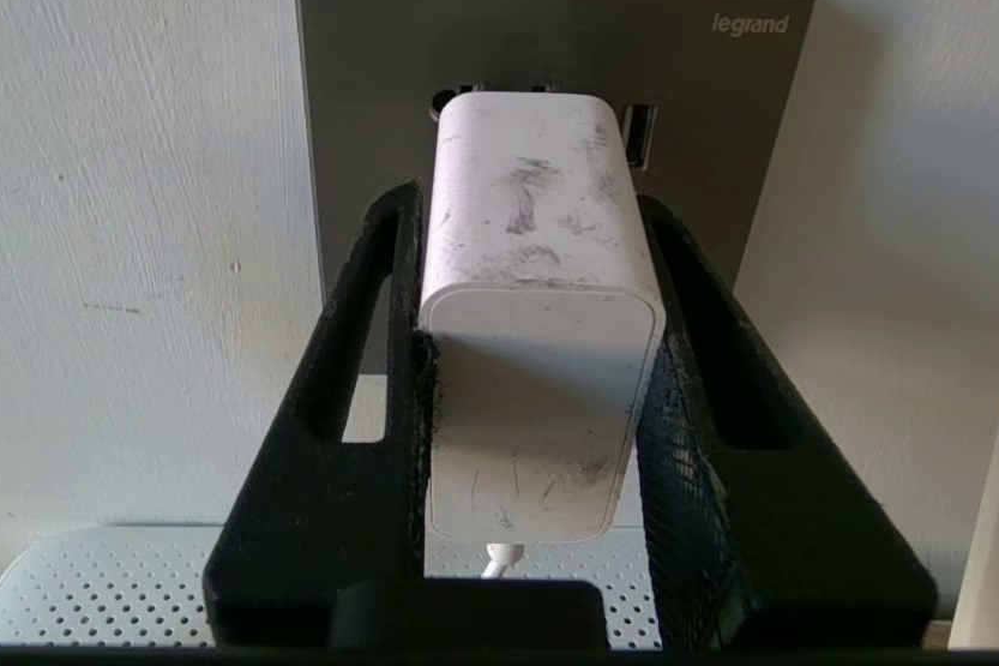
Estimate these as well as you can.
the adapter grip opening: 3.0 cm
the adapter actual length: 7.0 cm
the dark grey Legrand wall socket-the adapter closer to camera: the adapter
